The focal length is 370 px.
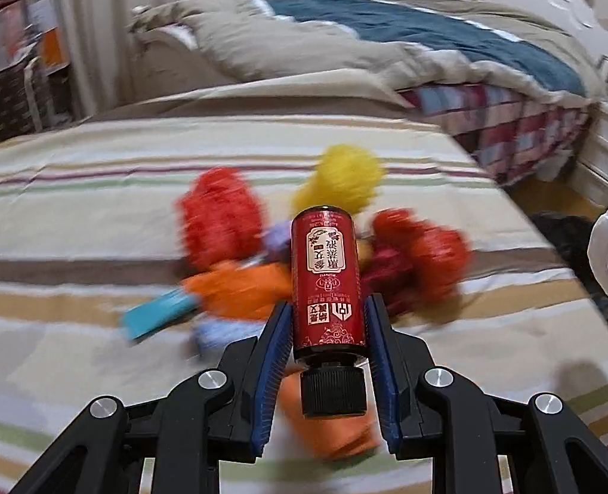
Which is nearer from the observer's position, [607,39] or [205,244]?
[205,244]

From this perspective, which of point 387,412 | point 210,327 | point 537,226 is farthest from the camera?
point 537,226

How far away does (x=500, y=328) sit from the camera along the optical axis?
0.212 metres

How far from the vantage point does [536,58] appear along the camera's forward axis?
996 mm

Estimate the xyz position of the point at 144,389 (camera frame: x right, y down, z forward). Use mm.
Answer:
(-87, 78, 174)

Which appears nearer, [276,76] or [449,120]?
[276,76]

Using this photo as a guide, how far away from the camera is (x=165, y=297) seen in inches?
8.38

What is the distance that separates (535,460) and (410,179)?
1.015 ft

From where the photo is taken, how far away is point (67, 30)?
127.7 cm

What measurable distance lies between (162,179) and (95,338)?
0.173 metres

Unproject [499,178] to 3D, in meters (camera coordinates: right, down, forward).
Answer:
(0.599, -0.203, 0.996)

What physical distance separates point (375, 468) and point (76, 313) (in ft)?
0.653

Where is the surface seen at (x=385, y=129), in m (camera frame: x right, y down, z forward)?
(0.097, -0.141, 0.417)

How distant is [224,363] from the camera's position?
0.297 feet

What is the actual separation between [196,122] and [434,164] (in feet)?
0.907

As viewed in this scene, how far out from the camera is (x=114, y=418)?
0.216ft

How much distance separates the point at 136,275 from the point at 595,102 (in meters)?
1.918

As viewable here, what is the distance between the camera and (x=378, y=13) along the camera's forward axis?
1272mm

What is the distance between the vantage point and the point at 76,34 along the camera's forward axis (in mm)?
1337

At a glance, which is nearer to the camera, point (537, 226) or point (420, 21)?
point (537, 226)

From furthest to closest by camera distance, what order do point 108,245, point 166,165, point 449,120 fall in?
point 449,120 → point 166,165 → point 108,245

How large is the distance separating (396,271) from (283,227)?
0.083 metres

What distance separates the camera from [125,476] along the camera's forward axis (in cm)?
6.0
